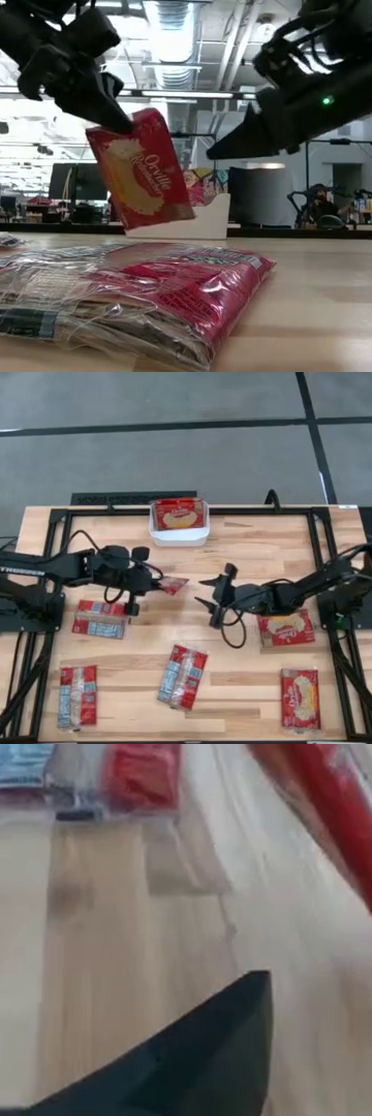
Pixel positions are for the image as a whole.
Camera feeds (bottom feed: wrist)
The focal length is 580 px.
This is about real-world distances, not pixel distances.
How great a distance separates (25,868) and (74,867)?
0.80 inches

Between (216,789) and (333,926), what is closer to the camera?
(333,926)

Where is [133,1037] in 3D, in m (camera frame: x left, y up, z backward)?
(0.017, -0.039, -0.227)

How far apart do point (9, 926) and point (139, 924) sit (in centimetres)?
5.1

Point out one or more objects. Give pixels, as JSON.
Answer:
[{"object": "bag", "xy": [329, 786]}]

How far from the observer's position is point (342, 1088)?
0.21m

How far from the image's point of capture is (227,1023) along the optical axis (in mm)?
83

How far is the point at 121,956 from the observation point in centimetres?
25.5

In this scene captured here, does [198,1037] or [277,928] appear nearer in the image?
[198,1037]

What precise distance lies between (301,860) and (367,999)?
0.10 m

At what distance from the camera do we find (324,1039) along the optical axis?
8.92 inches

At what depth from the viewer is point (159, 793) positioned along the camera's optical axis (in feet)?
1.06

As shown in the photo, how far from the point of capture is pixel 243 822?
12.82 inches

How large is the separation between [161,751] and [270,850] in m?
0.09

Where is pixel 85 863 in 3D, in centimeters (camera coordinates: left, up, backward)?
(4.5, 3.2, -29.6)

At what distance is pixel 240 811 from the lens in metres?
0.33

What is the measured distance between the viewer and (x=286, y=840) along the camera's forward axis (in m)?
0.32
